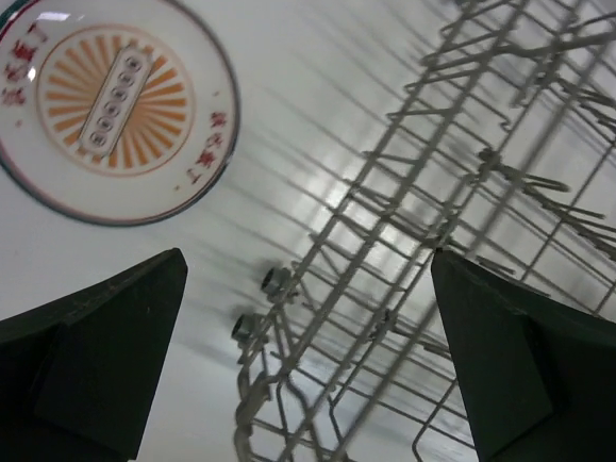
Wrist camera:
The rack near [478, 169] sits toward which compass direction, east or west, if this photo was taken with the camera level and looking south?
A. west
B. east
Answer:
A.
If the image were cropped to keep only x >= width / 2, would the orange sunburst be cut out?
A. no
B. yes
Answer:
B.
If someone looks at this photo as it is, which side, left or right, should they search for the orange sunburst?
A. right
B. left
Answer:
B.
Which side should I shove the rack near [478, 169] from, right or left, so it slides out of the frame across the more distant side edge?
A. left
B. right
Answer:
B.
